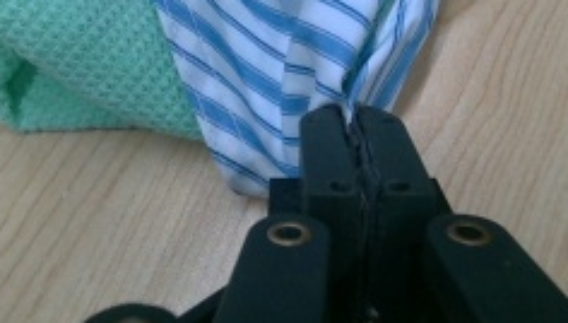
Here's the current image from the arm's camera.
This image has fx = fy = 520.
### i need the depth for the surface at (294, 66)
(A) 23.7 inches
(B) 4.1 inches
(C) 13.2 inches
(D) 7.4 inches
B

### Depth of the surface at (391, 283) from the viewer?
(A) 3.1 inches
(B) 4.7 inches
A

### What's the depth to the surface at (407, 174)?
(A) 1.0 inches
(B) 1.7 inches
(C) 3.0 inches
C

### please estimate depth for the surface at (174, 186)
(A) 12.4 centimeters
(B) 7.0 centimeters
A

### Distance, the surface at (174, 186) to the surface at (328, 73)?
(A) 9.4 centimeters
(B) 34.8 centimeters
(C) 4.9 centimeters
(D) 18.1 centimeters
C

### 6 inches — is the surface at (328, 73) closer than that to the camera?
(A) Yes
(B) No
A

